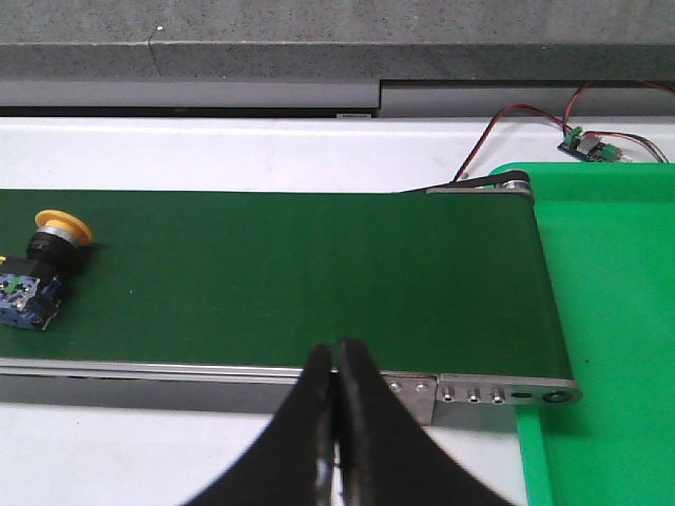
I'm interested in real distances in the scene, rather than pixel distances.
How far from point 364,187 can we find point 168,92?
24.6cm

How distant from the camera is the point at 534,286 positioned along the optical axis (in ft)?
1.10

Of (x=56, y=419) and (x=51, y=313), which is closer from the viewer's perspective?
(x=51, y=313)

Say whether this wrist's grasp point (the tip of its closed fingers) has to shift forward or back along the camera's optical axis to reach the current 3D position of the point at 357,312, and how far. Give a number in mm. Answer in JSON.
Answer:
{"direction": "forward", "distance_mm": 215}

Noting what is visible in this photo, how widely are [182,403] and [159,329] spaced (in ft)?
0.21

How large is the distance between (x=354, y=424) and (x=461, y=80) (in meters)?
0.51

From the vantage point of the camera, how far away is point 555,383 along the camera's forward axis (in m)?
0.29

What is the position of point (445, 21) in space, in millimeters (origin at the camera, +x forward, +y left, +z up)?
(510, -109, 214)

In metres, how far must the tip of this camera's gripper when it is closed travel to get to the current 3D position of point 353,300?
0.22

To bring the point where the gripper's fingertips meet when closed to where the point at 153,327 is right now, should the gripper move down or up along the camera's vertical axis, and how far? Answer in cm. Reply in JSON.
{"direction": "down", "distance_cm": 2.3}

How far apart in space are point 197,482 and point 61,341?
124mm

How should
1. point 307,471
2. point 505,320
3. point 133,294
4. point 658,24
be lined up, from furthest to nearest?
point 658,24, point 133,294, point 505,320, point 307,471

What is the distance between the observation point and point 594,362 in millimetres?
369

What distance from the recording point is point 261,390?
0.33 m

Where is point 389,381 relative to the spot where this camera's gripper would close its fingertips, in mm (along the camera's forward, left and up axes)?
(188, -30, -50)

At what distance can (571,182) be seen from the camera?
45.8 cm

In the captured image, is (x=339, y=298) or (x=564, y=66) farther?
(x=564, y=66)

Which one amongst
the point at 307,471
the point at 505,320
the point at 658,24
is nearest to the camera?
the point at 307,471

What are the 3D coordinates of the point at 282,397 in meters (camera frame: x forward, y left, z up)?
(0.338, 0.034, -0.102)

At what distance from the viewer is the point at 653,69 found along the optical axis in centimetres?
48.5

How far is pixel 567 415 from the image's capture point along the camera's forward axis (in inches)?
13.61

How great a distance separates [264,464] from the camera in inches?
2.71

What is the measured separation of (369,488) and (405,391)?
0.26 m

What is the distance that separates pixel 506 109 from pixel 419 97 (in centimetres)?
9.0

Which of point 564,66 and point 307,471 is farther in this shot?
point 564,66

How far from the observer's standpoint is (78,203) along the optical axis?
1.335 feet

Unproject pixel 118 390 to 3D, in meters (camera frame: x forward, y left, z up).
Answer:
(0.351, 0.144, -0.100)
